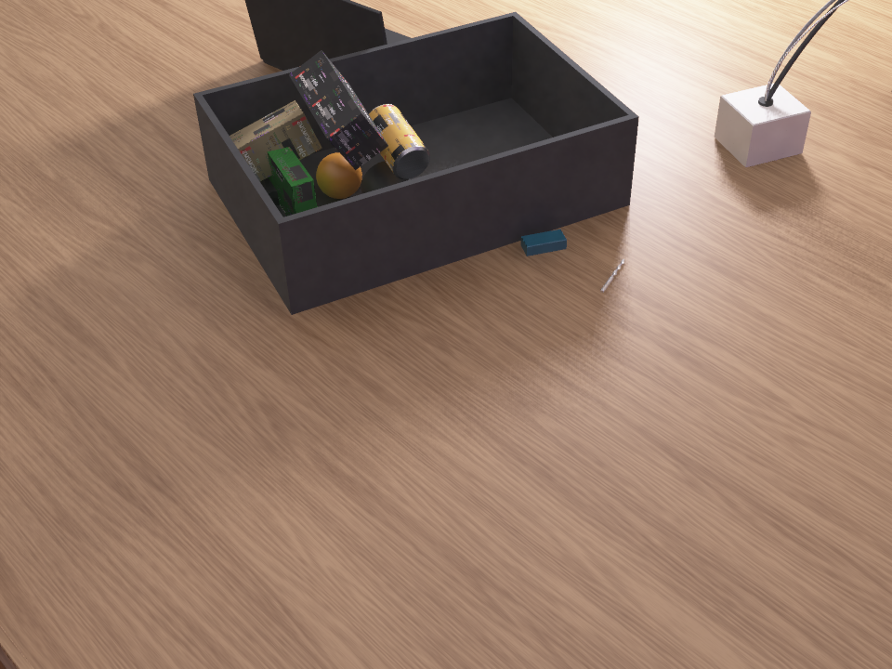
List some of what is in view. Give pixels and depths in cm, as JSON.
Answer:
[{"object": "block", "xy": [544, 242], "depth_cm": 185.9}]

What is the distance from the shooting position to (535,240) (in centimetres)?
186.4

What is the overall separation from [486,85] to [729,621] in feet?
3.810

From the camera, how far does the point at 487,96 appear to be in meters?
2.190

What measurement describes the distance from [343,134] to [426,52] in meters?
0.340

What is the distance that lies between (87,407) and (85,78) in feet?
3.036

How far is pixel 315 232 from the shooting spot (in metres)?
1.698

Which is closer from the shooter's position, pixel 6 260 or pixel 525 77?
pixel 6 260

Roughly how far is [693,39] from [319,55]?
34.21 inches

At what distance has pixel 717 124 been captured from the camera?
6.839 feet

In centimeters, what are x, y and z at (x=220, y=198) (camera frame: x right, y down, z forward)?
(-38.1, -23.0, 199.6)

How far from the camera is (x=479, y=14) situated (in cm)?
247.4

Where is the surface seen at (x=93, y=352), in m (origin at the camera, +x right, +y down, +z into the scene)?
(-0.513, 0.026, 1.719)

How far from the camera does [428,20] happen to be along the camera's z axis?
245.7cm

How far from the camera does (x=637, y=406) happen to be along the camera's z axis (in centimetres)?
161.7

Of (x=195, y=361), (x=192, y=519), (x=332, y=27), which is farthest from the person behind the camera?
(x=332, y=27)

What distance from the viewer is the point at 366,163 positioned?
2063 mm

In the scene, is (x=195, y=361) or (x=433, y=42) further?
(x=433, y=42)
